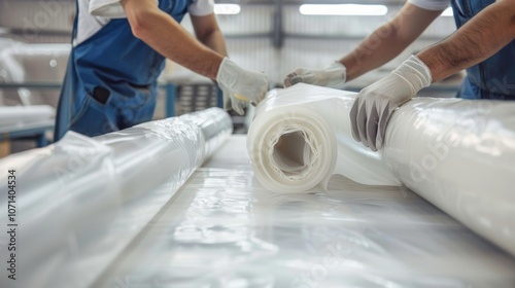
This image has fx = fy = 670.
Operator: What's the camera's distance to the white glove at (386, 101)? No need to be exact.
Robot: ~1.6m
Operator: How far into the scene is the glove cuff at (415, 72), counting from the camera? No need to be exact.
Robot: ~1.6m
